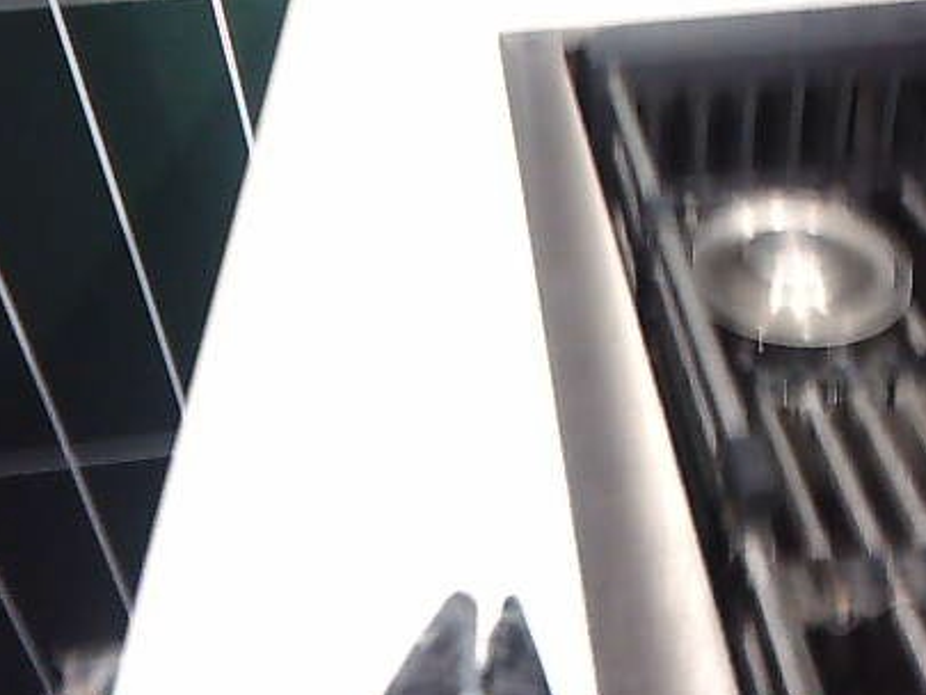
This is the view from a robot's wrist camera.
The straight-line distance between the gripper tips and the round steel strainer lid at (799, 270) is 29.2 centimeters.
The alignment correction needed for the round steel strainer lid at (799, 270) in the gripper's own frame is 8.3 centimeters right and 11.9 centimeters down.
